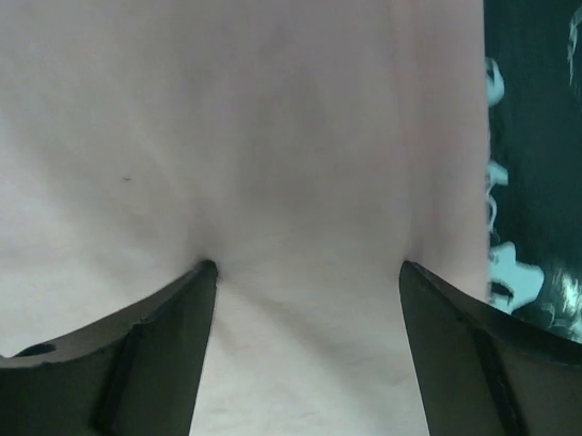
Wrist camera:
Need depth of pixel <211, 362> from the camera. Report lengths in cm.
17.5 centimetres
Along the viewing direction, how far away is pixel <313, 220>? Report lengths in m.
0.144 metres
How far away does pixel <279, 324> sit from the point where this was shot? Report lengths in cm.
16.5 centimetres
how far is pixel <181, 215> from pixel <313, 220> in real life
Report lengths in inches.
1.8 inches
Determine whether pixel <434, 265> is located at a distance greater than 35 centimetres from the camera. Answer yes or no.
No
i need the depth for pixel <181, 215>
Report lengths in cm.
14.3 centimetres
